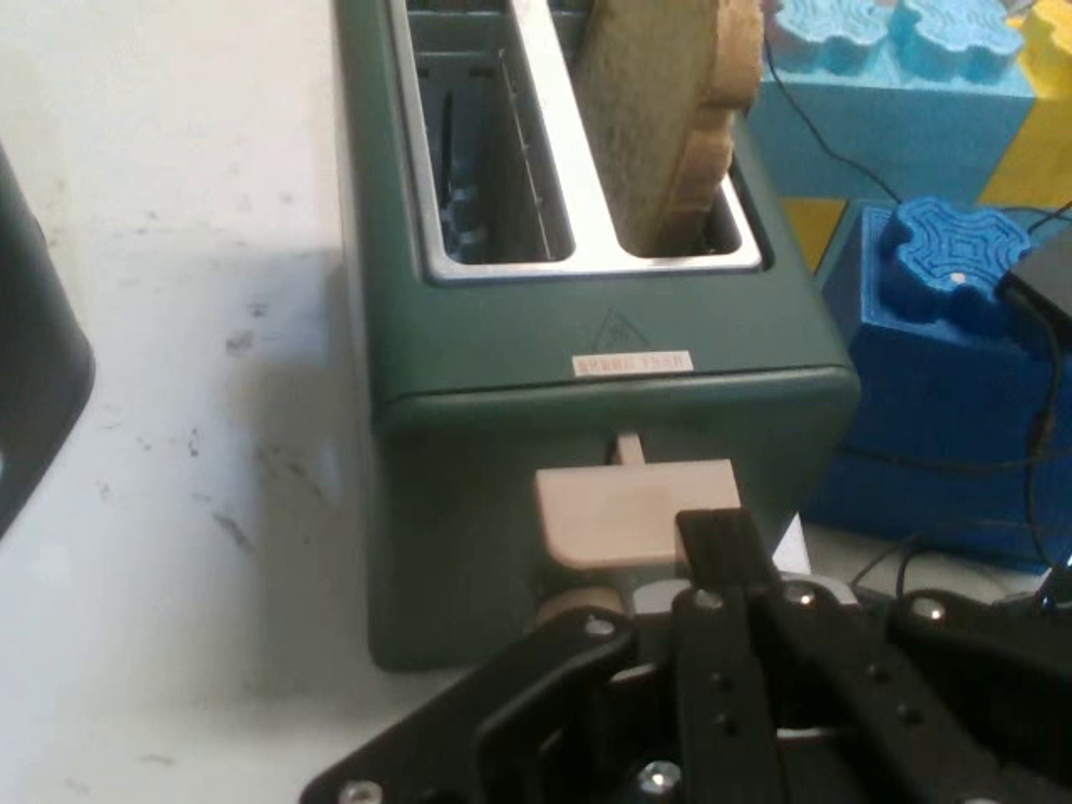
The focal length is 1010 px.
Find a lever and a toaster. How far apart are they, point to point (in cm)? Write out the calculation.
Lever: pixel (628, 510), depth: about 24.6 cm
Toaster: pixel (603, 386), depth: about 24.8 cm
Gap in the image plane: about 3.1 cm
Depth gap = 24.8 - 24.6 = 0.2 cm
Straight-line distance = sqrt(gap in the image plane^2 + depth gap^2) = sqrt(3.1^2 + 0.2^2) = 3.1 cm
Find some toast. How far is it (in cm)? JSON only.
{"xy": [664, 119], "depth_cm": 29.5}
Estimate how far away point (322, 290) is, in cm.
46.6
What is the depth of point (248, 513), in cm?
39.2
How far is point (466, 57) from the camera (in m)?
0.381
